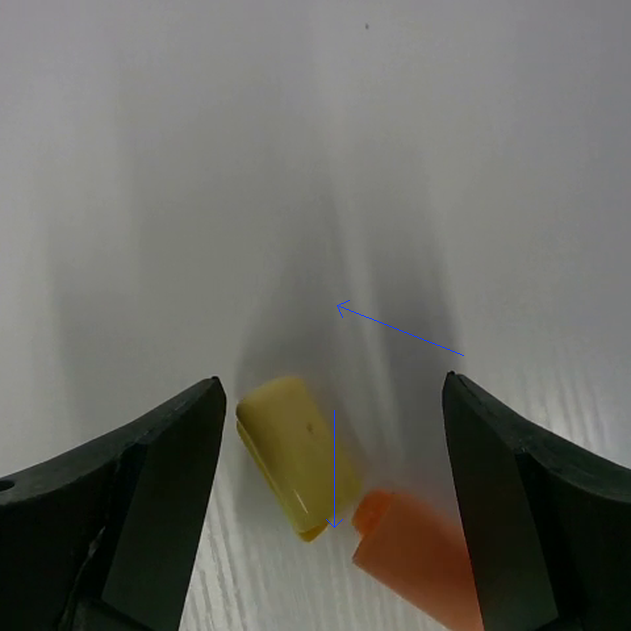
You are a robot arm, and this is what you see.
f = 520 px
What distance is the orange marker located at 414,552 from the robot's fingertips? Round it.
about 5 cm

